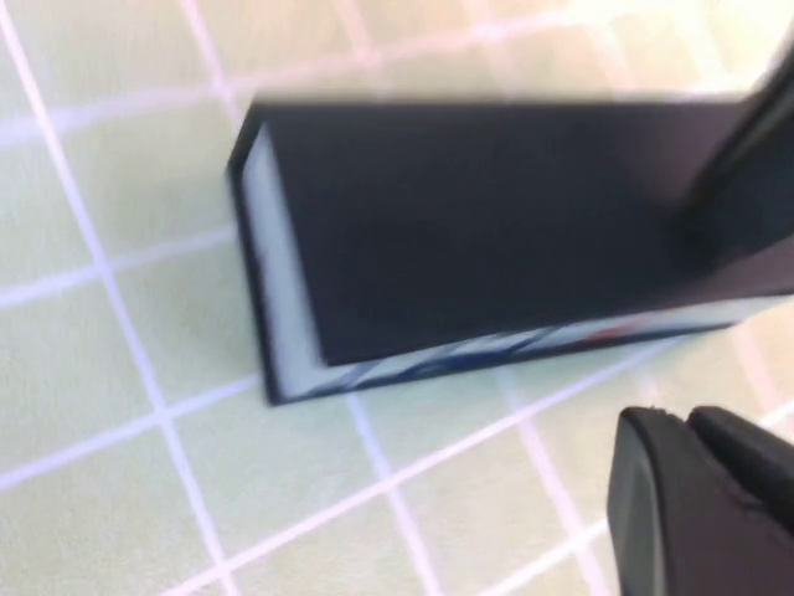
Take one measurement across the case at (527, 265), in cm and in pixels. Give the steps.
Real span ≈ 7.1 cm
Edge pixels: (510, 101), (537, 356)
Apparent span = √((537 - 510)² + (356 - 101)²) = 256 px
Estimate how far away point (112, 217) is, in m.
0.19
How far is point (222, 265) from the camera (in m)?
0.20
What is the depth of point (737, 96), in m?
0.29
